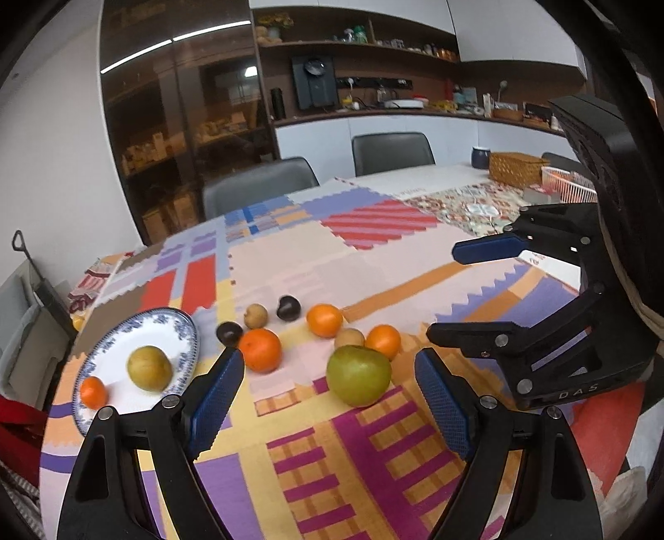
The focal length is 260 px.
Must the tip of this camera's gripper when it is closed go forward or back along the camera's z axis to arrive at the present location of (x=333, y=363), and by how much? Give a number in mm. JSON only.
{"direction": "forward", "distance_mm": 45}

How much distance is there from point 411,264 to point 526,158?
69.8 centimetres

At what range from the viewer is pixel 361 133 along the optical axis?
120.1 centimetres

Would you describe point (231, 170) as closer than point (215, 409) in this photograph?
No

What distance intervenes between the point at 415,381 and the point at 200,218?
1410mm

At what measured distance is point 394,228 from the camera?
1.424 feet

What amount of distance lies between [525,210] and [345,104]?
165.7 centimetres

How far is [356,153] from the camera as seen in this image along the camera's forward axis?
931 mm

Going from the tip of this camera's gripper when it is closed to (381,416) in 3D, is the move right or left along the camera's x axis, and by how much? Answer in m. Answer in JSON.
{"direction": "right", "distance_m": 0.040}

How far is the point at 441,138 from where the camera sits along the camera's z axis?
139.6 cm

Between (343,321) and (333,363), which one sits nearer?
(333,363)

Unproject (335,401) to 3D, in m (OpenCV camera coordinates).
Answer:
(0.005, 0.096, 0.192)

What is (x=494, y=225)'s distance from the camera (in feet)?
1.332

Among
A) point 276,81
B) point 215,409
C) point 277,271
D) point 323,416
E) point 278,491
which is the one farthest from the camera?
point 276,81

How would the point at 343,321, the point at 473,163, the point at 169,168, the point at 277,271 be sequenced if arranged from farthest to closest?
1. the point at 169,168
2. the point at 473,163
3. the point at 277,271
4. the point at 343,321

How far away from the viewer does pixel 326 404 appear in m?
0.190

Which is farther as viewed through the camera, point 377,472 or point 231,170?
point 231,170

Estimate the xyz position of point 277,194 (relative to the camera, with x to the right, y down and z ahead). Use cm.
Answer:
(-16.1, -27.5, 75.6)

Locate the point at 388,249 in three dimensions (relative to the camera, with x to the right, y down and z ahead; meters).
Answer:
(0.089, -0.050, 0.378)

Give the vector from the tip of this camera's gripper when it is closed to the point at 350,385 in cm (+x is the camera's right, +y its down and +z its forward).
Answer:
(1.5, 3.5, 3.3)

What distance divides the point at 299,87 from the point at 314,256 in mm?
1451

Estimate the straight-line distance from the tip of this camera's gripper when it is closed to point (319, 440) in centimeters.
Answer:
9.0

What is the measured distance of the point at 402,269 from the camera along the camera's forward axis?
329 millimetres

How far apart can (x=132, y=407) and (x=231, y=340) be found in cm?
14.4

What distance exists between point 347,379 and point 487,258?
0.131 m

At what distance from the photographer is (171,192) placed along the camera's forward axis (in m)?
1.133

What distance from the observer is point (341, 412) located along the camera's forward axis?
0.183m
